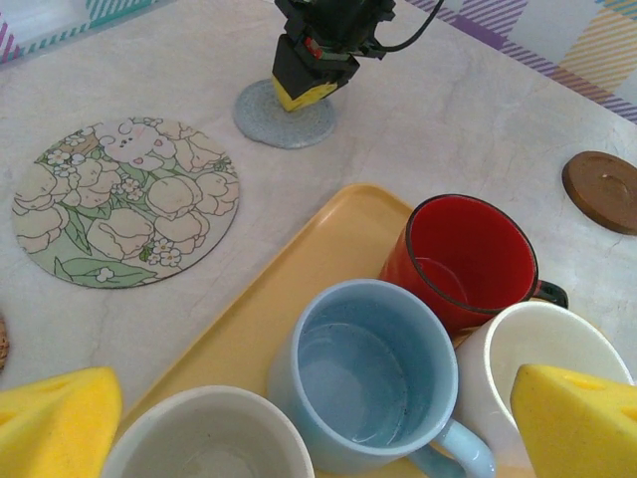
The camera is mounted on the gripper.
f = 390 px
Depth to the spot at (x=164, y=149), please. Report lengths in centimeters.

approximately 36.3cm

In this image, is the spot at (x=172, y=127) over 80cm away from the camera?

no

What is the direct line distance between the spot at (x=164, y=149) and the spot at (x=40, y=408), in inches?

approximately 12.9in

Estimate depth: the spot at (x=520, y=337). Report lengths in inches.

approximately 9.4in

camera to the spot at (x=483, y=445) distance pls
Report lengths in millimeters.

approximately 197mm

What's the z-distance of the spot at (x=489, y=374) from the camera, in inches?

approximately 7.5in

